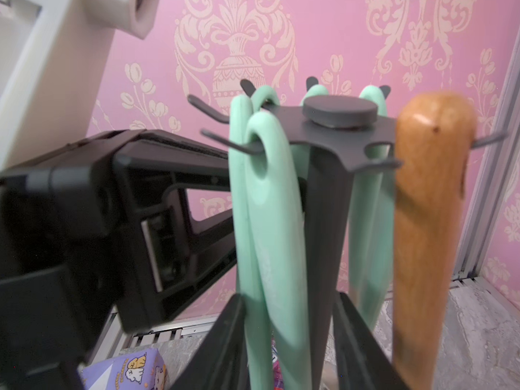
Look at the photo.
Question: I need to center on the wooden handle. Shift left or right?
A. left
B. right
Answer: B

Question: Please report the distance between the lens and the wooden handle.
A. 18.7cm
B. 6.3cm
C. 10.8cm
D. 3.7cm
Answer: B

